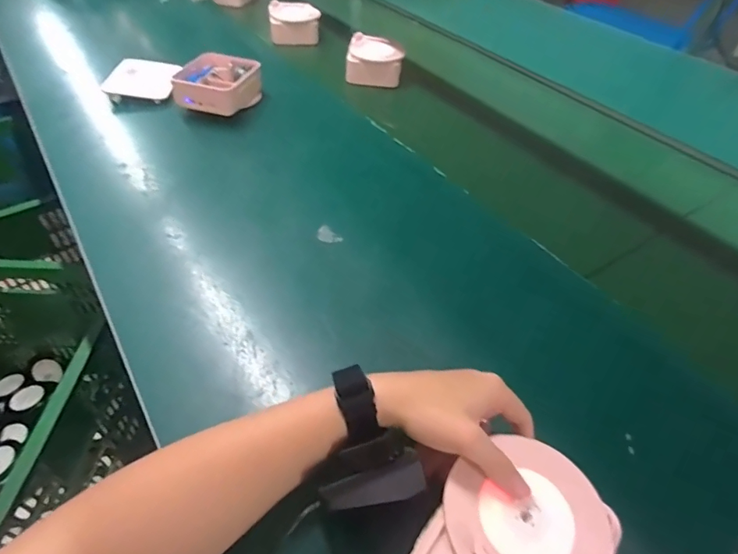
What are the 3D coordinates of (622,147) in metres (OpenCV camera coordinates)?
(0.633, -0.324, 1.111)

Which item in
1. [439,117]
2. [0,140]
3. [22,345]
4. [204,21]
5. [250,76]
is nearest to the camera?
[250,76]

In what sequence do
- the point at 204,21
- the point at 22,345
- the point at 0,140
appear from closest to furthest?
the point at 204,21
the point at 22,345
the point at 0,140

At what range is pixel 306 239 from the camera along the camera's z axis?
2.682 feet

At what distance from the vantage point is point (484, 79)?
4.047ft

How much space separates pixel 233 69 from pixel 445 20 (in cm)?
92.0

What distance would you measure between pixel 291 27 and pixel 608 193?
0.723m

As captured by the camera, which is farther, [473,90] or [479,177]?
[473,90]

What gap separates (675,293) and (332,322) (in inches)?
24.91

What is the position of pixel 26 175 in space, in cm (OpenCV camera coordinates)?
(-110.6, -32.8, 143.8)

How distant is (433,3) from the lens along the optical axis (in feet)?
4.436

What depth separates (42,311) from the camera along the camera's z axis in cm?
110.0

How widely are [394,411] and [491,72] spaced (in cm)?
117.4

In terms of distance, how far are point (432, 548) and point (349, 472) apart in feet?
0.220

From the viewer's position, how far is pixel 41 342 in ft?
3.748

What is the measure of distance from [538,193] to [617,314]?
0.936ft

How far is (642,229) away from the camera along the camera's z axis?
834 mm

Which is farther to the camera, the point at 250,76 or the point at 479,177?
the point at 479,177

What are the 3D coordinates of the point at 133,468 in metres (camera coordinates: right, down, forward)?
(-0.151, 0.123, 0.286)

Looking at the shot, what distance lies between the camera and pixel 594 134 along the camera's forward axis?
1.151m

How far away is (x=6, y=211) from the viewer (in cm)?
102.2

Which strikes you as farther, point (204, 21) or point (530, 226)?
point (204, 21)

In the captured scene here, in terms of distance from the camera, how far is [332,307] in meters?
0.868
